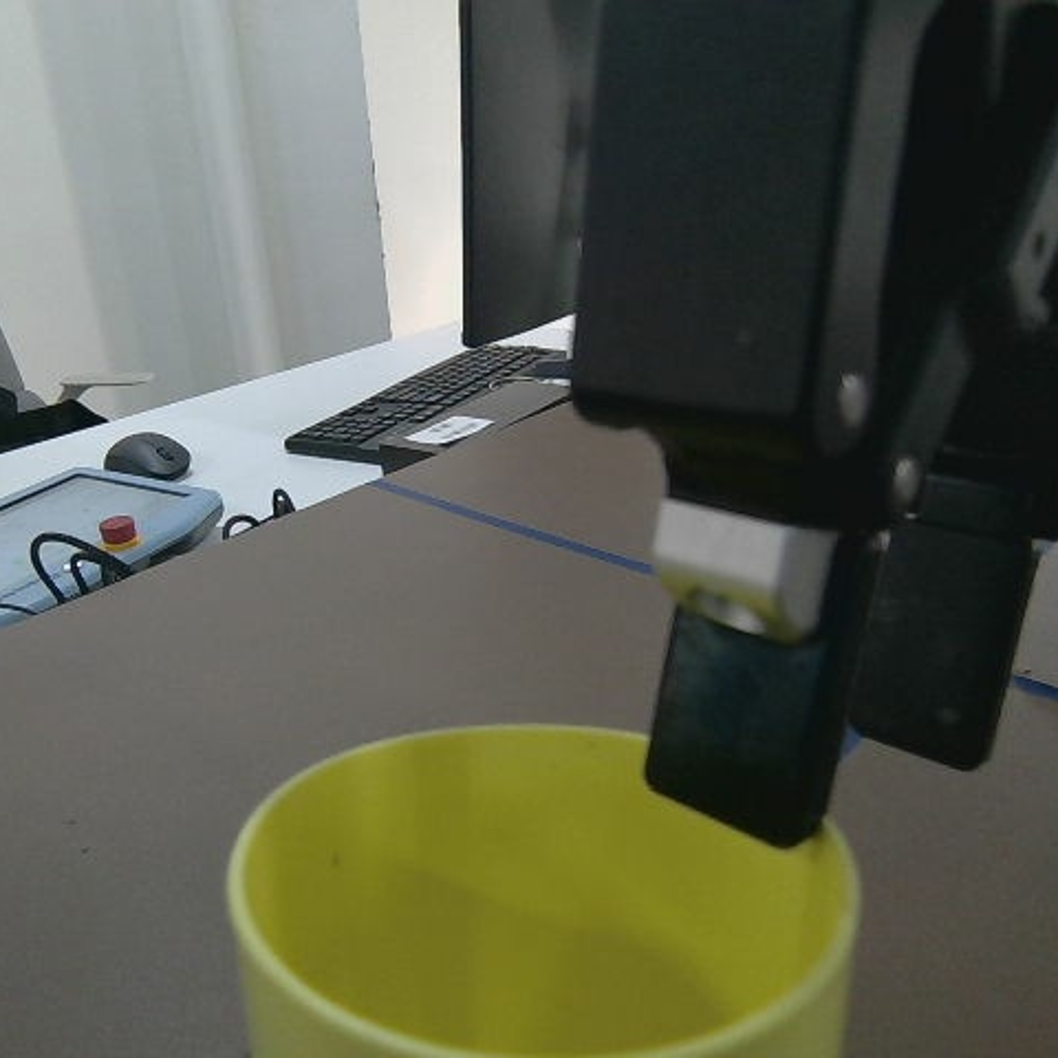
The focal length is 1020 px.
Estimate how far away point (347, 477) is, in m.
1.04
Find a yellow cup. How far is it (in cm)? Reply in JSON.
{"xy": [408, 929], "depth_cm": 14.7}
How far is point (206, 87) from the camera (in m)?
2.26
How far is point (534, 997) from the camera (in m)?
0.15
